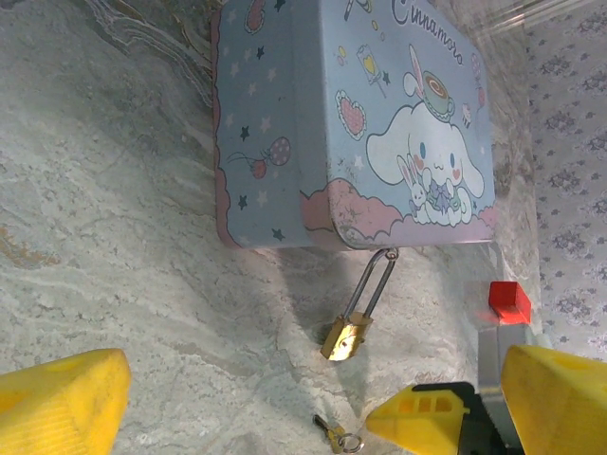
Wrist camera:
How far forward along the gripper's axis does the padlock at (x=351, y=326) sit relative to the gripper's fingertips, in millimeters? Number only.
100
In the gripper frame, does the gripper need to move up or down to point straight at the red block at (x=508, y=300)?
down
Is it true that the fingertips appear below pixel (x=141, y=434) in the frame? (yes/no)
No
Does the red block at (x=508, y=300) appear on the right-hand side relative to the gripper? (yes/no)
Yes
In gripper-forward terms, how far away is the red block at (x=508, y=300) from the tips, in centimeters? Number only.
28.0
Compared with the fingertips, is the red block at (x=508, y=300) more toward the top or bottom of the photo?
Top
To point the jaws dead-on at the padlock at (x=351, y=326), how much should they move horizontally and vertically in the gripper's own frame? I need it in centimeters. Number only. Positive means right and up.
(2.2, -7.1)
